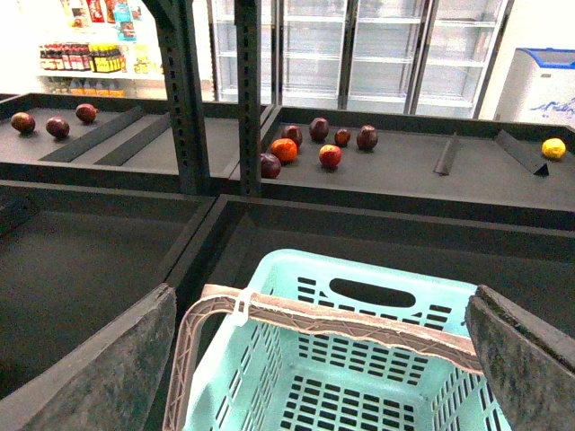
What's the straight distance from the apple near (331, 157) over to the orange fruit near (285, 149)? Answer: Close to 6.5 in.
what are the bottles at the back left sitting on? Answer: a white shelf
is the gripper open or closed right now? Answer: open
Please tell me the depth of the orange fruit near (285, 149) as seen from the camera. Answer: 46.5 in, roughly.
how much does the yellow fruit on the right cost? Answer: can't tell from the photo
